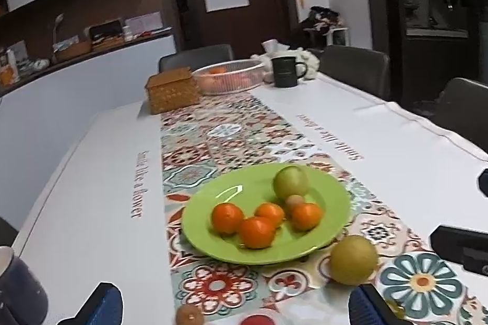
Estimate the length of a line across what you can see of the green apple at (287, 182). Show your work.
True size ≈ 4.7 cm
Endpoints: (273, 187), (307, 177)
Apparent size = √((307 − 273)² + (187 − 177)²) = 35 px
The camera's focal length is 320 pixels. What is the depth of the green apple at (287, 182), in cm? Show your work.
Depth = focal length × true size ÷ apparent size = 320 × 4.7 ÷ 35 = 43.0 cm
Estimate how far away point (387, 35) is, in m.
1.72
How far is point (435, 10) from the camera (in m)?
2.17
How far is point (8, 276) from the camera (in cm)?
27.7
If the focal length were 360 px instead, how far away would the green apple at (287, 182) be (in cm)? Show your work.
Depth = focal length × true size ÷ apparent size = 360 × 4.7 ÷ 35 = 48.3 cm
